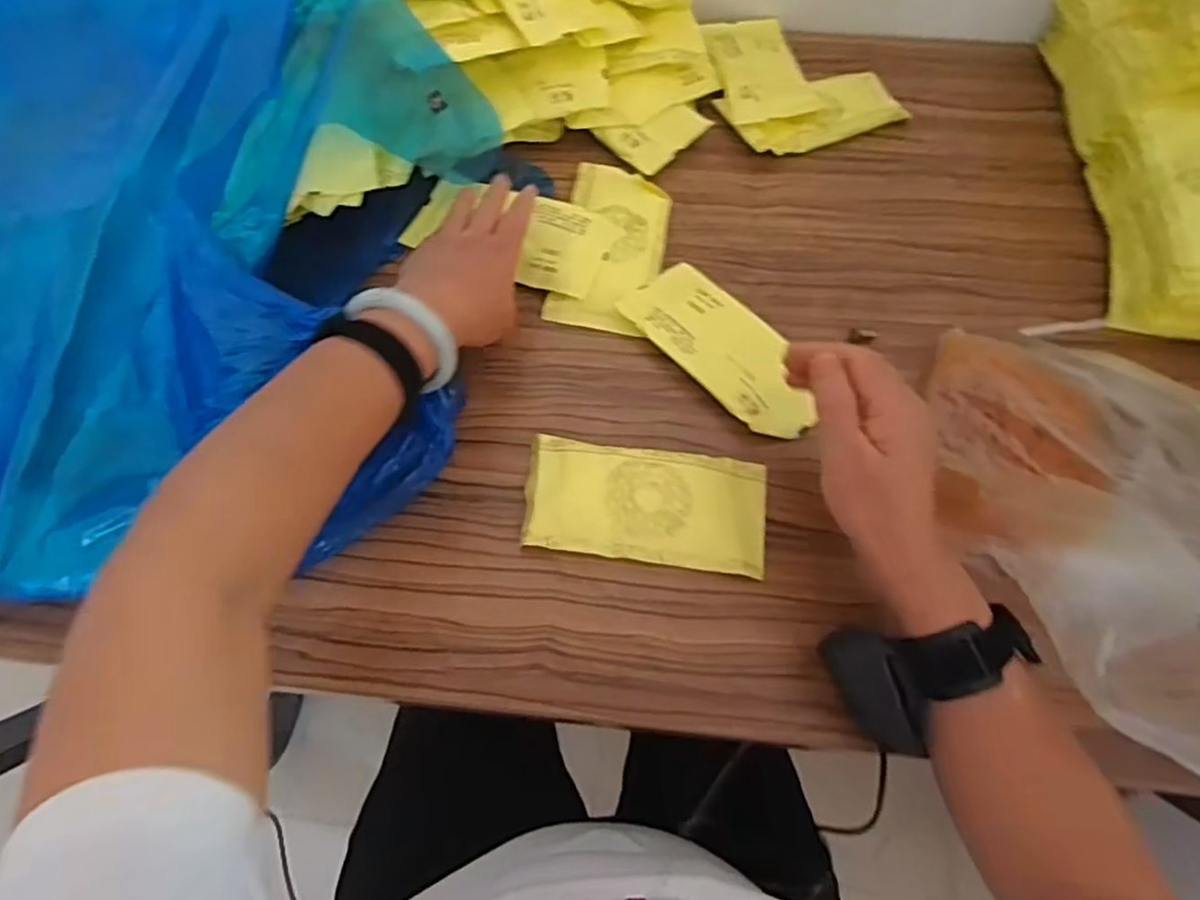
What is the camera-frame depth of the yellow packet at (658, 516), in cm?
49.4
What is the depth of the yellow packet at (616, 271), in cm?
60.0
